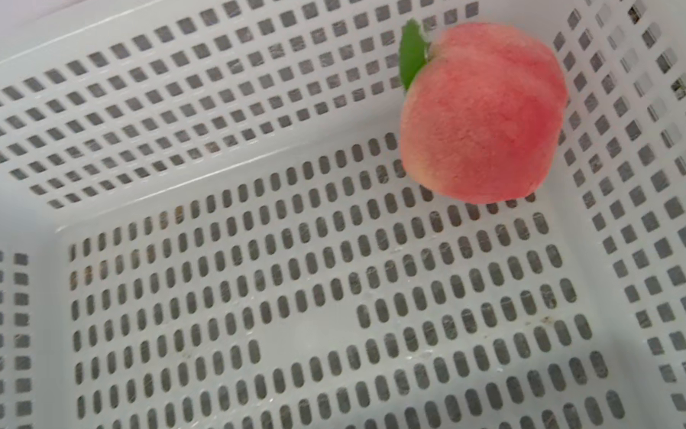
Is the surface at (308, 227) nearer to the camera than the surface at (414, 83), or the other way round?
Answer: The surface at (414, 83)
Estimate depth: the surface at (234, 70). (in centimeters)
Answer: About 23.7 centimeters
How far into the scene is the surface at (333, 164), counting from the camera? (in centimeters)
Answer: About 27.7 centimeters
distance from camera to the surface at (215, 119)? (in centimeters)
Answer: About 25.8 centimeters
How much distance lies between the surface at (3, 229) and the surface at (308, 227), point to point? (in centimeters)
Answer: About 16.2 centimeters
Figure out whether the surface at (3, 229) or the surface at (654, 384) is nearer the camera.
Answer: The surface at (654, 384)
What distance separates the surface at (414, 83) from the surface at (215, 119)? (in centimeters)
Answer: About 10.5 centimeters
How much is the distance from the surface at (234, 70) to the surface at (333, 164)? (in centimeters)
Answer: About 7.1 centimeters
